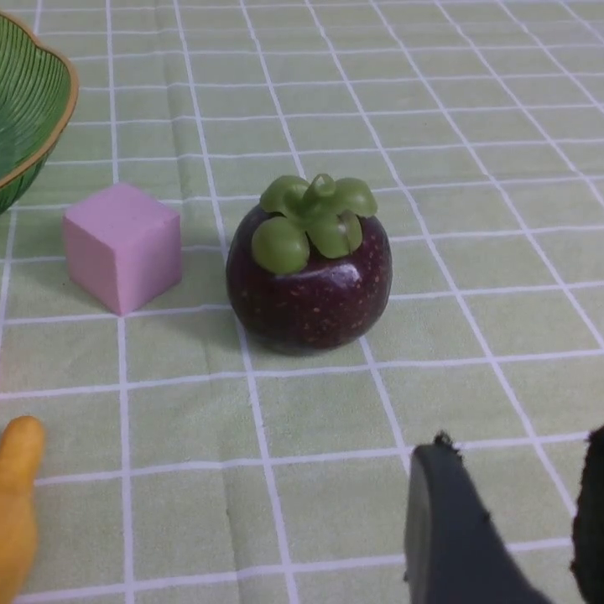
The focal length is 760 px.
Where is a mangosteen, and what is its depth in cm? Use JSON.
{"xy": [309, 262], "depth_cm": 26.4}
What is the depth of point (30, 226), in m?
0.351
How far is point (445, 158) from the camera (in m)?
0.402
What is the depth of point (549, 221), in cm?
36.4
